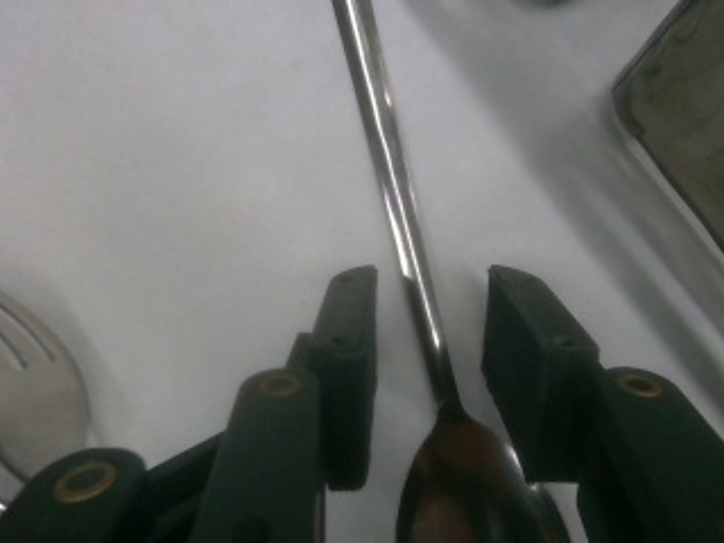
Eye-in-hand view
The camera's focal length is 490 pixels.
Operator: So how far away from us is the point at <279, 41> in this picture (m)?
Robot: 0.125
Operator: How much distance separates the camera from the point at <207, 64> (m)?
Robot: 0.126
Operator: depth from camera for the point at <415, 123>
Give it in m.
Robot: 0.120
